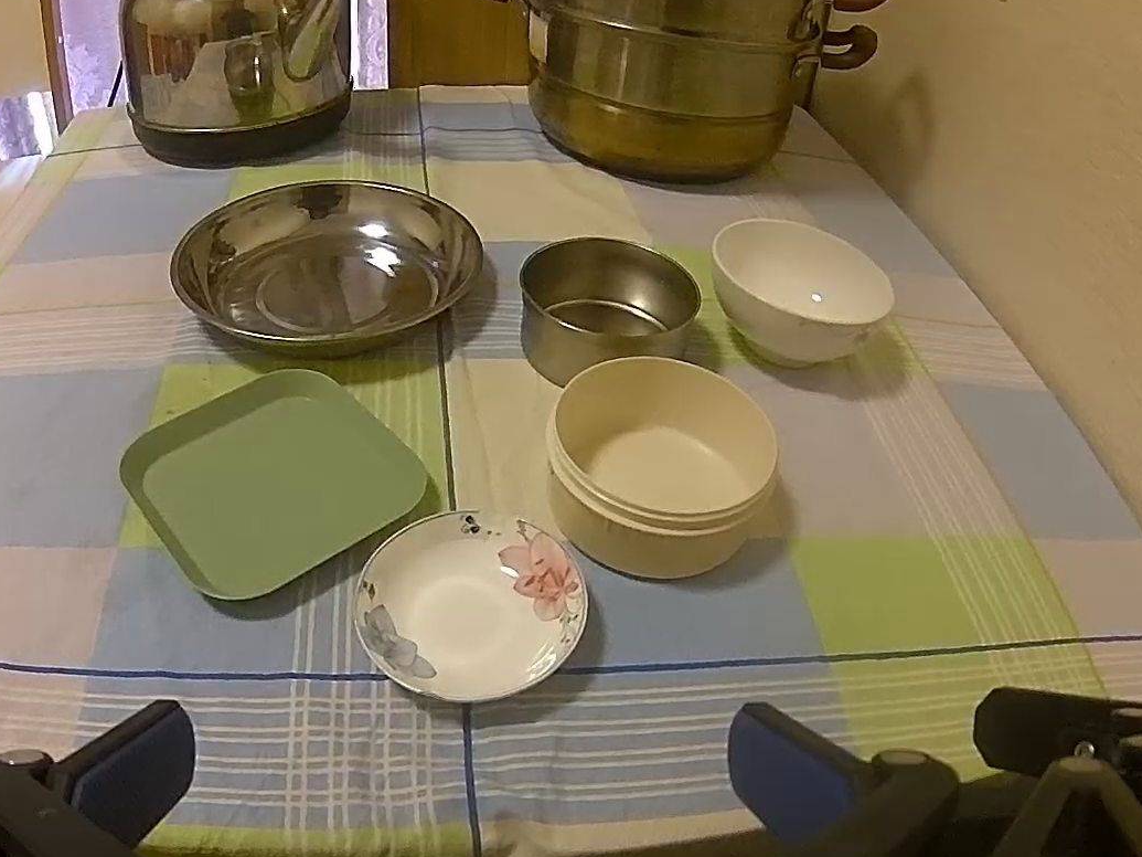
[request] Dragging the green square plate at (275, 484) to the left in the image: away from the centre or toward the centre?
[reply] Away from the centre.
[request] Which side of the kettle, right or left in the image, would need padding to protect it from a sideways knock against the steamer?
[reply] Right.
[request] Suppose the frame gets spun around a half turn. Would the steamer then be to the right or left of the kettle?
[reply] Left.
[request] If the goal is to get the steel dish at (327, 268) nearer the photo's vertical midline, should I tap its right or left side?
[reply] Left.
